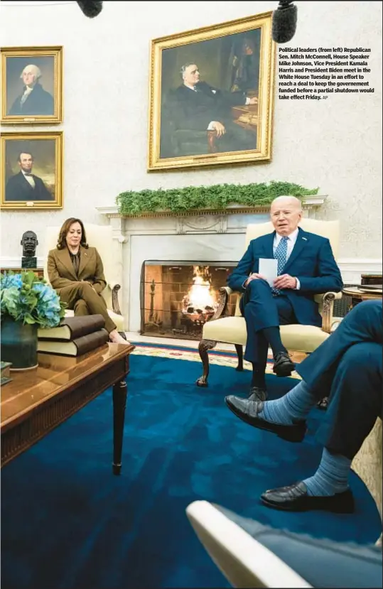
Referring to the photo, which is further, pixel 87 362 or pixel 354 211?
pixel 354 211

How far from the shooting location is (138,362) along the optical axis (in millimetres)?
2283

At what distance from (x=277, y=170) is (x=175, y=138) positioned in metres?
0.86

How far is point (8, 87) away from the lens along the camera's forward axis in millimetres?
2697

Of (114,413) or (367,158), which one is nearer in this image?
(367,158)

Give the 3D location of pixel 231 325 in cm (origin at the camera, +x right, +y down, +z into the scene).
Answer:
(19, 15, 177)

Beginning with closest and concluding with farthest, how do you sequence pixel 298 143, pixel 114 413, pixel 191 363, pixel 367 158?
pixel 367 158, pixel 114 413, pixel 191 363, pixel 298 143

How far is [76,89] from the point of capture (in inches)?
100

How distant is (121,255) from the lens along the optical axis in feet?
10.7

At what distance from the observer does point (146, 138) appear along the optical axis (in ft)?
9.34

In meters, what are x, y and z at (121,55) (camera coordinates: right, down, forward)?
(-0.49, -1.67, 2.54)

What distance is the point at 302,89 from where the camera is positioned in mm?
872

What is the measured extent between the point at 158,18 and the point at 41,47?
3.12ft

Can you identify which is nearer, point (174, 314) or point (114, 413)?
point (114, 413)

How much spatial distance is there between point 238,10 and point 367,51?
2.92 m

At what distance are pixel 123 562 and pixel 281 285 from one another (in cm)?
130

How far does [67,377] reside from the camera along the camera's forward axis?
2.69ft

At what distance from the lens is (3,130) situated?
118 inches

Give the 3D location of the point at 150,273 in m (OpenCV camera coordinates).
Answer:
(-0.37, -0.19, 3.26)

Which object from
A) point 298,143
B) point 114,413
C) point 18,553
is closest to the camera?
point 18,553

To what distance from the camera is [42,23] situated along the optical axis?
9.04 ft

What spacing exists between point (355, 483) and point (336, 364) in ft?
0.96

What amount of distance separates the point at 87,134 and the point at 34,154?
0.72 meters
